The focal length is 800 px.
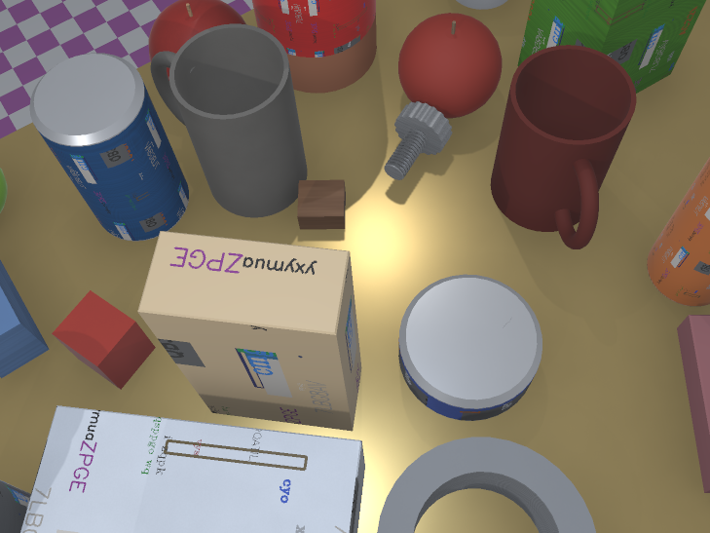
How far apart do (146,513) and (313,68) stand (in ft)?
1.067

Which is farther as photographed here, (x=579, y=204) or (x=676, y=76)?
(x=676, y=76)

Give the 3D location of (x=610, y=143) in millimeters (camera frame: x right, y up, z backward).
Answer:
(146, 70, -456)

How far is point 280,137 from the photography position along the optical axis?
0.490 m

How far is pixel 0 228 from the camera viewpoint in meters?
0.559

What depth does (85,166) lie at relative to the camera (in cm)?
46.2

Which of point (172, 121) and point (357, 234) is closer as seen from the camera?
point (357, 234)

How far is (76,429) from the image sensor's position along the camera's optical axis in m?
0.426

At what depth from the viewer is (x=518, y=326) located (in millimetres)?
474

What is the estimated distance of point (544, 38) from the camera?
55.0 centimetres

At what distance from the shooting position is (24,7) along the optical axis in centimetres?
189.5

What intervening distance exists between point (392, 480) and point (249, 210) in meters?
0.203

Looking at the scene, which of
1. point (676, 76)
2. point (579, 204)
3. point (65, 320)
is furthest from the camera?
point (676, 76)

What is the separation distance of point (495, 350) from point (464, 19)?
0.748 ft

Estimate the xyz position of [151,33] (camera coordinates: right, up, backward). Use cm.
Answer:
(-14.3, 16.3, -55.9)

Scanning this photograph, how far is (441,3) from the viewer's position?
0.633 metres

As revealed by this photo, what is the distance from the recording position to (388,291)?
0.526 m

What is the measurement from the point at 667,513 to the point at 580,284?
0.485 feet

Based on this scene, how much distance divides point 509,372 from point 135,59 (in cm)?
156.4

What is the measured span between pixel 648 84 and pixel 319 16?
9.70 inches

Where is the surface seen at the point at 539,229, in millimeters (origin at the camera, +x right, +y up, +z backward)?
(124, 25, -538)

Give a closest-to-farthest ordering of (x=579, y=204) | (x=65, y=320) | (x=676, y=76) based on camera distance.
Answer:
(x=65, y=320) < (x=579, y=204) < (x=676, y=76)
